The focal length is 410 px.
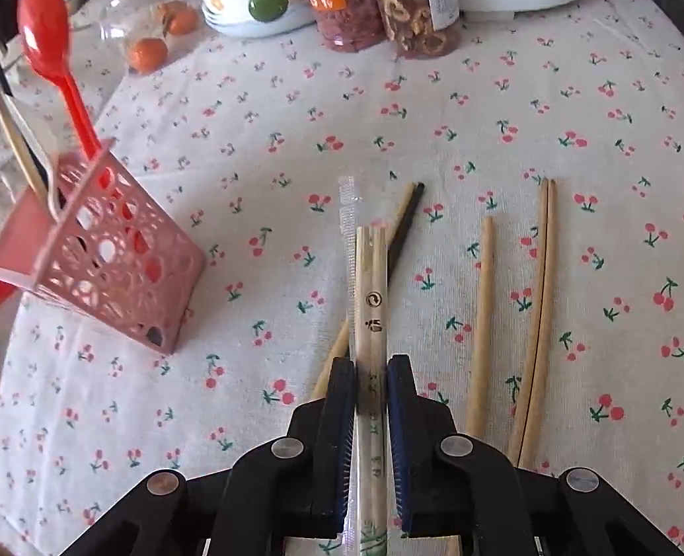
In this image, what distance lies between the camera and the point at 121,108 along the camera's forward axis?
350 millimetres

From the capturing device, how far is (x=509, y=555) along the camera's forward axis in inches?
1.95

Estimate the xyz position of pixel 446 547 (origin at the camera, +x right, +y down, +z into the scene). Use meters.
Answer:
(0.040, 0.110, 0.136)

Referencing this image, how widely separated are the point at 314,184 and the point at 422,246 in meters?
0.08

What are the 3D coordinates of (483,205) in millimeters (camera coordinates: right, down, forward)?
(73, -37, 200)

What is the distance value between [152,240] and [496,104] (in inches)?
8.53

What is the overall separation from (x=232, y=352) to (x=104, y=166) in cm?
11.1

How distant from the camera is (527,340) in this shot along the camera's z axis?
0.541ft

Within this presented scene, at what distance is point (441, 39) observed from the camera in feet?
0.82

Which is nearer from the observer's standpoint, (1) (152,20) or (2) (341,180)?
(2) (341,180)

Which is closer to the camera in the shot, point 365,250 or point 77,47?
point 365,250

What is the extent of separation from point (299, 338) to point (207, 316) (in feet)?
0.19

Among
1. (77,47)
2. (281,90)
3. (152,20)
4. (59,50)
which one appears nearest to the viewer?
(59,50)

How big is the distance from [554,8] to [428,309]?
290 mm

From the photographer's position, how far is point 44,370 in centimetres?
23.7

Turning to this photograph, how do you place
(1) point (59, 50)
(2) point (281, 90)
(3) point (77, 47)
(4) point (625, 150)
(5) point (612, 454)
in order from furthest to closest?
(3) point (77, 47) > (2) point (281, 90) > (4) point (625, 150) > (5) point (612, 454) > (1) point (59, 50)

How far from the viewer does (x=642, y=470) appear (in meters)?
0.12

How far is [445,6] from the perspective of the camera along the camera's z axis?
22.3cm

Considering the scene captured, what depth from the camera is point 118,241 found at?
17.2 centimetres

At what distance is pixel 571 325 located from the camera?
0.529ft

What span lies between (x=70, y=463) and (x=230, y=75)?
12.82 inches

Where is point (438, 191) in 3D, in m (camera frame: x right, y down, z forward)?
(0.052, -0.046, 0.211)
